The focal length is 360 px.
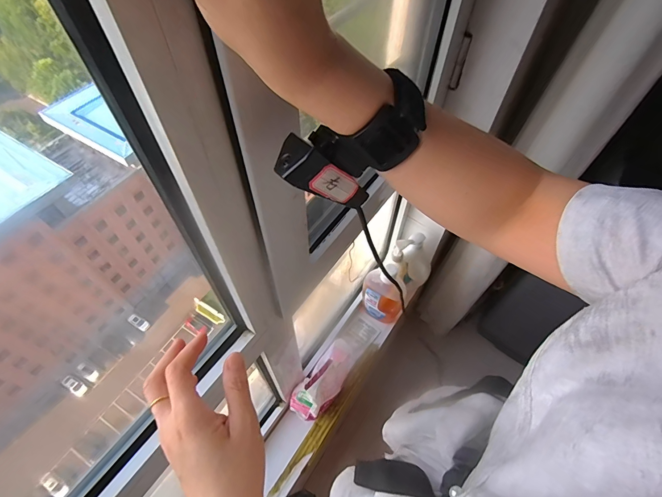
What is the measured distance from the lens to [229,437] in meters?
0.255

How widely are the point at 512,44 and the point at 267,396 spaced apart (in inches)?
37.51

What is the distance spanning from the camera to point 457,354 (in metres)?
1.346

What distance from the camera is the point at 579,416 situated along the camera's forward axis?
21.2cm

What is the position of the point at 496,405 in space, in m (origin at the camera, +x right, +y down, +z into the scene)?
(0.184, 0.174, 0.386)

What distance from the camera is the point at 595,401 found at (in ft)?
0.686

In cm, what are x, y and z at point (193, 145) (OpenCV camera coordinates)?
(-9.3, -7.1, 24.9)

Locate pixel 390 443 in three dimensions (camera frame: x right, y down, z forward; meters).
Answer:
(0.112, 0.358, 0.650)

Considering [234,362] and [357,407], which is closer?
[234,362]

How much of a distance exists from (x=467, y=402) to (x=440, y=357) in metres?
1.015

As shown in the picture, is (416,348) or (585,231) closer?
(585,231)

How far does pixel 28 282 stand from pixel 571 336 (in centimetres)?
30.1

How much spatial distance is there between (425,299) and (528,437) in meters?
1.191

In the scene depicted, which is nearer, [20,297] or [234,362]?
[20,297]

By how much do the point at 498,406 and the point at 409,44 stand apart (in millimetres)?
571

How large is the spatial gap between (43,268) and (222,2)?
0.141 m

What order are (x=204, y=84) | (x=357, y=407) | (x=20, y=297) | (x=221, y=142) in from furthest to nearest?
(x=357, y=407) → (x=221, y=142) → (x=204, y=84) → (x=20, y=297)

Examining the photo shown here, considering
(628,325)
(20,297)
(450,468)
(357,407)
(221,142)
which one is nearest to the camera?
(20,297)

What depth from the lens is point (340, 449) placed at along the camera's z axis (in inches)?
52.46

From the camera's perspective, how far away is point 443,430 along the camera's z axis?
40.9cm

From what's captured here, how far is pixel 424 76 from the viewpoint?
0.617m

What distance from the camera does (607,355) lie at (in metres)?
0.217

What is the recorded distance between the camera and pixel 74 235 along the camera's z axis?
0.577 feet
